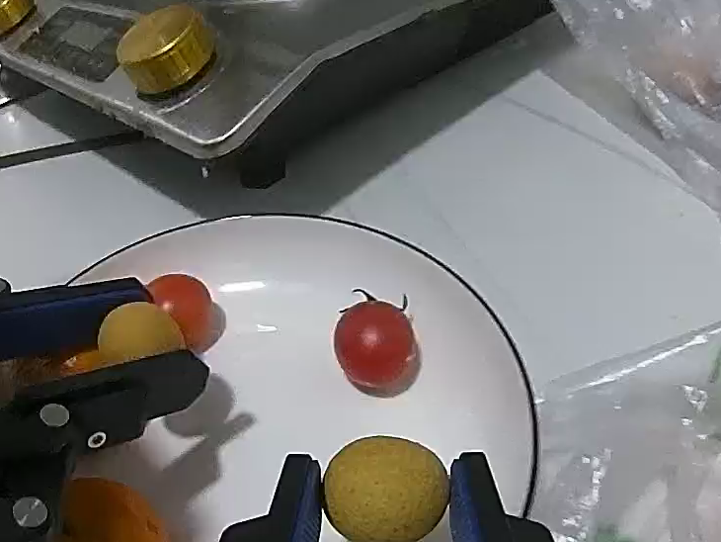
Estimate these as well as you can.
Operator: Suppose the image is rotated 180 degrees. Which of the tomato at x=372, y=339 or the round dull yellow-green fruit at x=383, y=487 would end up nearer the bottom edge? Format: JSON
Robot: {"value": "the tomato"}
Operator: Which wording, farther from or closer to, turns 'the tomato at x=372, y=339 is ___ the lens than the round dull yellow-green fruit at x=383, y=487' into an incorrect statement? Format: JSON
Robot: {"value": "closer to"}
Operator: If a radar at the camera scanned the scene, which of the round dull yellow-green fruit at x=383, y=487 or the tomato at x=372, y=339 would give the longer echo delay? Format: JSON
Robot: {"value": "the tomato"}
